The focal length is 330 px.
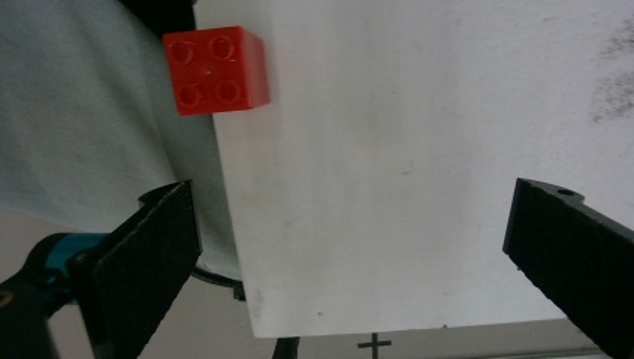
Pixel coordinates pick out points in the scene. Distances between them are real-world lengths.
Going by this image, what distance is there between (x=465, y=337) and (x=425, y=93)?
0.900 m

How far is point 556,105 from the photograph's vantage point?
16.6 centimetres

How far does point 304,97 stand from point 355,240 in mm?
82

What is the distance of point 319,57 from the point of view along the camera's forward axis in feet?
0.523

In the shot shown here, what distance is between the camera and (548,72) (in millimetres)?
162

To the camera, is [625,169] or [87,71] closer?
[625,169]

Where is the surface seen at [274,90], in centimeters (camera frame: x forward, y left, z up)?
(16.3, 2.1, 4.5)

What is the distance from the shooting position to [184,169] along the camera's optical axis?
25.5 centimetres

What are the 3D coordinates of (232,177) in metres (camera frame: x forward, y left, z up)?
(0.176, 0.045, 0.001)

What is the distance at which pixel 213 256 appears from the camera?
271mm

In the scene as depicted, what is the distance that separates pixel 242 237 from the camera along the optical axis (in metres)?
0.182

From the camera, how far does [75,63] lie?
222 mm

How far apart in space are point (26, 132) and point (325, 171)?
204 mm

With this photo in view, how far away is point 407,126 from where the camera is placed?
16.7 cm

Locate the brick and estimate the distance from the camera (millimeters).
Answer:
[217, 71], 125 millimeters

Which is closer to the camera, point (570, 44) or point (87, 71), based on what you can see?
point (570, 44)

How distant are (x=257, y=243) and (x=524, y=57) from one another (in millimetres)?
168
